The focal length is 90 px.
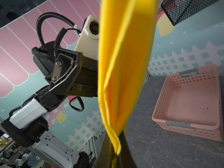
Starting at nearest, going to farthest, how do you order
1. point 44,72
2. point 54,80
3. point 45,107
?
point 54,80, point 44,72, point 45,107

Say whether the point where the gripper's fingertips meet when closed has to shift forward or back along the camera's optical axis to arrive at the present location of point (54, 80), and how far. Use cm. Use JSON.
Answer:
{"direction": "forward", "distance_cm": 4.4}

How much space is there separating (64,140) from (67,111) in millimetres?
204

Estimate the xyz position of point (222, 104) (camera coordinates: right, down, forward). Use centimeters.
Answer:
(41.7, 7.4, 34.1)

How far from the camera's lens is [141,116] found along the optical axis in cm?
59.0

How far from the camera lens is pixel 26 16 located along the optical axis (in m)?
0.633

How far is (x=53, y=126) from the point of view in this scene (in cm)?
71.1

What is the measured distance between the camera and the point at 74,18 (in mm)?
718

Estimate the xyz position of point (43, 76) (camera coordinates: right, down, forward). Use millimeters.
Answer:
(-483, -47, 679)

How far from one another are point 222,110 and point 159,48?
0.454 metres

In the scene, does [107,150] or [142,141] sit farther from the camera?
[142,141]

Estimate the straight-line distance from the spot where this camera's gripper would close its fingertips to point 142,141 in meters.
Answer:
0.453

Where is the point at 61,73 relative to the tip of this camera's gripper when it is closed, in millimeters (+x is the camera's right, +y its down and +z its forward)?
(-77, -62, 46)

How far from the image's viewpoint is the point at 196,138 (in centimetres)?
32.8

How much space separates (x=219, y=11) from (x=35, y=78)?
1008mm

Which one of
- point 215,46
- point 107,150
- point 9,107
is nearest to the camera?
point 107,150

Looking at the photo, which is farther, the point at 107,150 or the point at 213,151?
the point at 213,151

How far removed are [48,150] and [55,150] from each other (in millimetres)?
25

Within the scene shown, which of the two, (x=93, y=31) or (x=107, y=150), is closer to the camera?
(x=107, y=150)

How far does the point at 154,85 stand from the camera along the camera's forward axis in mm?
735

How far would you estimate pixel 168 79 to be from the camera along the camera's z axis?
0.542m

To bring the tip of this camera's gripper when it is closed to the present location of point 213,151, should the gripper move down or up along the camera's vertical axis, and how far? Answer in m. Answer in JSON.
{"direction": "down", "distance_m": 0.143}

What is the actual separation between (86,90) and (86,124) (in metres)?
0.699

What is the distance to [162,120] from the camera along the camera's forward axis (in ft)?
1.214

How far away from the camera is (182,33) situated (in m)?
0.470

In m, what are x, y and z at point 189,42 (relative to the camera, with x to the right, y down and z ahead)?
(0.407, -0.205, 0.468)

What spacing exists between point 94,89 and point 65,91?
0.176 feet
